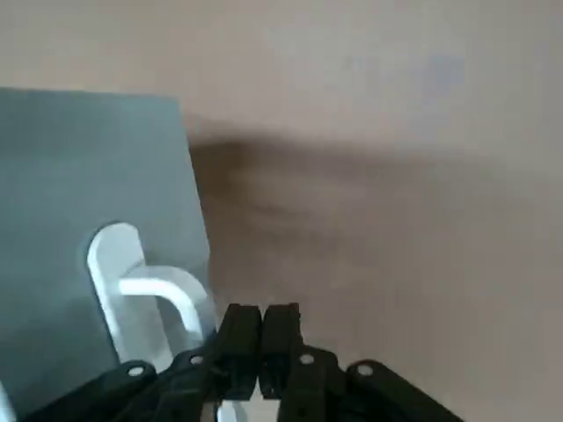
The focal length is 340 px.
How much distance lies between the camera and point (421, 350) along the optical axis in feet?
1.352

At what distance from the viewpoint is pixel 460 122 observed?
0.328m

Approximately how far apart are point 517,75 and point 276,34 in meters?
0.227

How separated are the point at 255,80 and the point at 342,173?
133mm

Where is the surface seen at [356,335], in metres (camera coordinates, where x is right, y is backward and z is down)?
(0.090, -0.422, 0.150)

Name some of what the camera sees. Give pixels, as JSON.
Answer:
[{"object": "white handle", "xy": [154, 290]}]

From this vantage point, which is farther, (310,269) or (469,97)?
(310,269)

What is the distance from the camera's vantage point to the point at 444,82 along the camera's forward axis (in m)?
0.319

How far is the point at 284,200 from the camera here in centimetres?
38.4

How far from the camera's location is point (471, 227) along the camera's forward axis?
0.356 meters

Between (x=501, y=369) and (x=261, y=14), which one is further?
(x=501, y=369)

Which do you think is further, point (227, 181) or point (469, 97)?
point (227, 181)

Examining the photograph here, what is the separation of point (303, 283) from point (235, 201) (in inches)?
5.03

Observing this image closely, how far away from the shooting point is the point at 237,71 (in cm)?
35.0

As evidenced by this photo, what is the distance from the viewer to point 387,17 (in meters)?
0.311

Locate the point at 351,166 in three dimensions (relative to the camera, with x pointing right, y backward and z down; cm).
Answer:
(7.1, -35.9, -5.1)

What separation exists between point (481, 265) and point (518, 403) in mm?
193

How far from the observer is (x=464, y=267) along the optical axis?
371 mm
